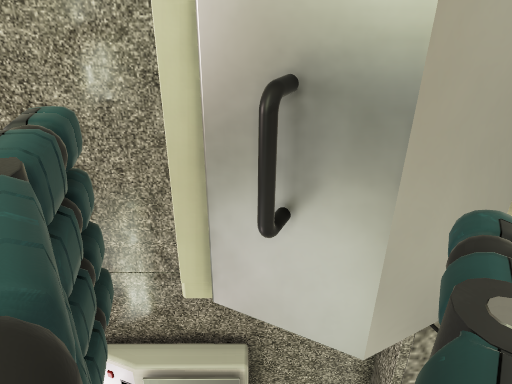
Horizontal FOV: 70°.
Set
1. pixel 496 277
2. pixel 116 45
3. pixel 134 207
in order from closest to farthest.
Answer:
pixel 496 277, pixel 116 45, pixel 134 207

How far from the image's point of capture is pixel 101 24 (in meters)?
0.483

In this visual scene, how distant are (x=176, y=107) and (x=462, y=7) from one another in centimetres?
20.8

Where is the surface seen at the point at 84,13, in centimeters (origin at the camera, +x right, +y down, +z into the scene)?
(-22.3, -23.2, 47.7)

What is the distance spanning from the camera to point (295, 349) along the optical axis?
2.510 ft

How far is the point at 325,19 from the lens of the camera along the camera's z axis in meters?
0.217

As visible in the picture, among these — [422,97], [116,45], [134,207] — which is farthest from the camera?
[134,207]

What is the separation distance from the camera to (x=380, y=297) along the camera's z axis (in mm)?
283

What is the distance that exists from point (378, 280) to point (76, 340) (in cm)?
23.1

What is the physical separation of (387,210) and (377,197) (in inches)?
0.44

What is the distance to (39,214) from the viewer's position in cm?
8.0

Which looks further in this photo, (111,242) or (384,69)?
(111,242)

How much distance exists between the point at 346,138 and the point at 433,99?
2.17 inches

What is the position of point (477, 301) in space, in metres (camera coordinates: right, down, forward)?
(0.065, 0.032, 0.108)

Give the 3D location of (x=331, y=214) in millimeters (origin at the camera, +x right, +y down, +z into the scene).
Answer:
(55, 16, 269)

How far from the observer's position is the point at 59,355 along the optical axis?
0.051m

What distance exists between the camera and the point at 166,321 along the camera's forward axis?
725 mm

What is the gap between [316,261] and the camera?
0.960 ft

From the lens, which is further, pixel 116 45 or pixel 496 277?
pixel 116 45

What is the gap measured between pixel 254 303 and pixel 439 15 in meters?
0.268

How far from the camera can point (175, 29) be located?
0.908 ft

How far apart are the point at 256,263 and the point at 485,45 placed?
229 millimetres
